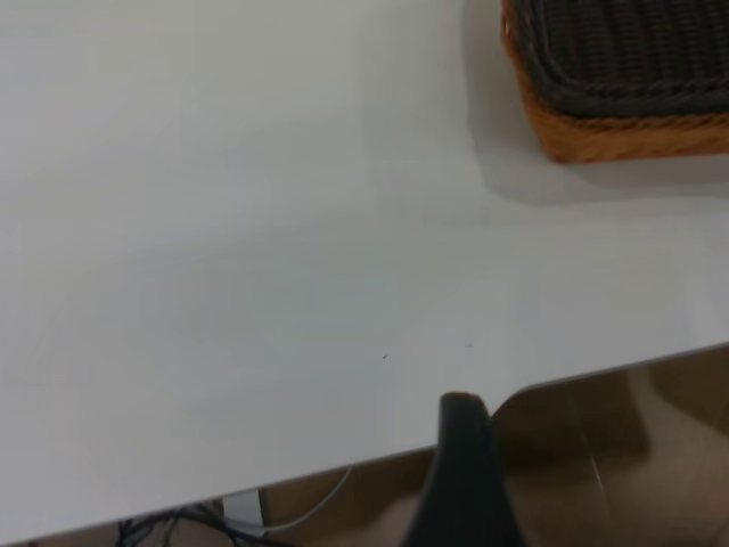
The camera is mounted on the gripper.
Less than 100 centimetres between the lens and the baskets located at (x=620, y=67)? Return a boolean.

True

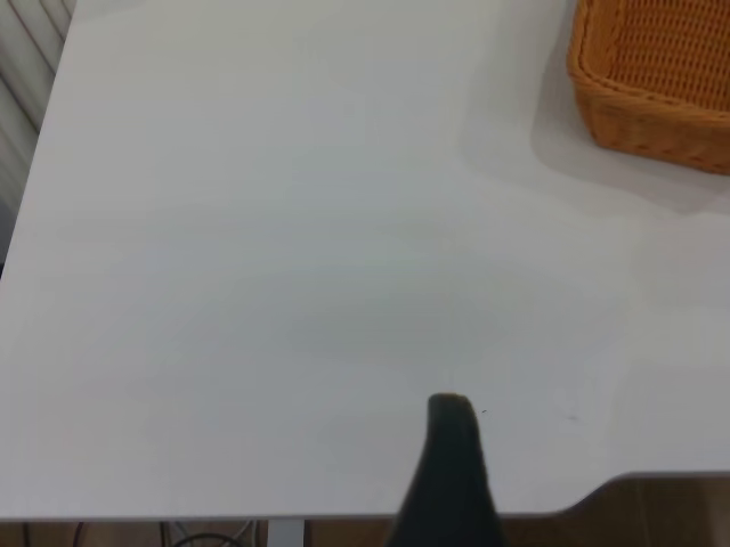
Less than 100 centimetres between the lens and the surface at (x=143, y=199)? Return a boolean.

True

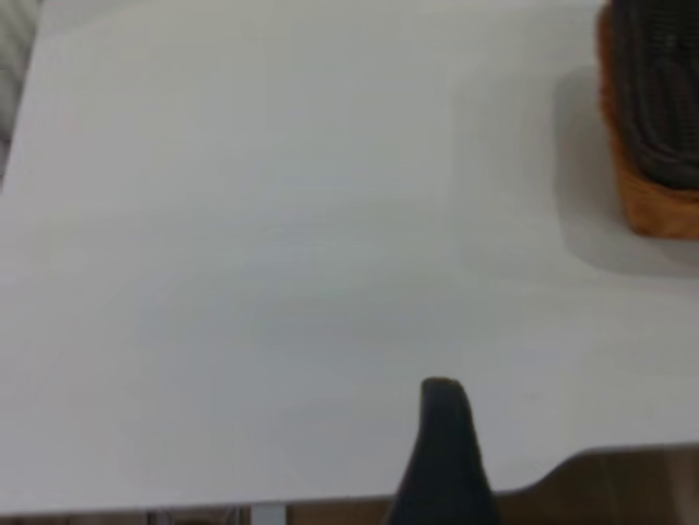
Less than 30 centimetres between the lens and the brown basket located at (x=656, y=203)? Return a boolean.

False

